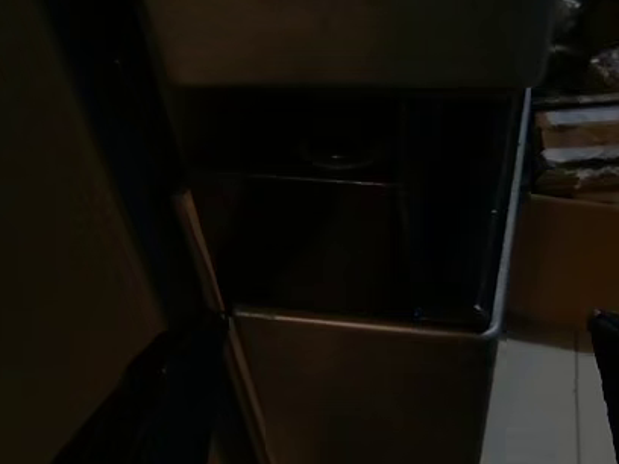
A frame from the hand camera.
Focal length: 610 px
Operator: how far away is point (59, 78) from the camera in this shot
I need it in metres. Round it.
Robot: ~0.10 metres.
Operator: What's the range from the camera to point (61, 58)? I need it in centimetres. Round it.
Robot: ~10 centimetres.
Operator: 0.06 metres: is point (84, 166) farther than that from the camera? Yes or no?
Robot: Yes.
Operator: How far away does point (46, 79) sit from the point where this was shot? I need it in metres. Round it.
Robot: ~0.10 metres.
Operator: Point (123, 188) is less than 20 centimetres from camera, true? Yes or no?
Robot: Yes.
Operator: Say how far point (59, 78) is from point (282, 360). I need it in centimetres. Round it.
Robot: ~7 centimetres.
